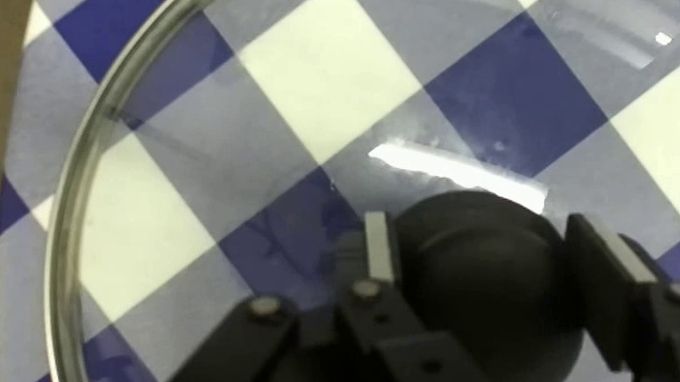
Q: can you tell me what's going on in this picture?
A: a robot gripper is at a round black knob on a clear glass lid, which lies over a blue, grey and white checked surface.
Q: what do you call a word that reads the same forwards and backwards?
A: it's called a palindrome, like 'level'.
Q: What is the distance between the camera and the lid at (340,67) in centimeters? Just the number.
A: 20.7
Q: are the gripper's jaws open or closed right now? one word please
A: open
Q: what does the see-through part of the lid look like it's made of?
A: clear glass, it seems
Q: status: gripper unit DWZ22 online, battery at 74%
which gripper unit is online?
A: unit DWZ22
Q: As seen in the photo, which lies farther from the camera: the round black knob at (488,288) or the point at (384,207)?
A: point at (384,207)
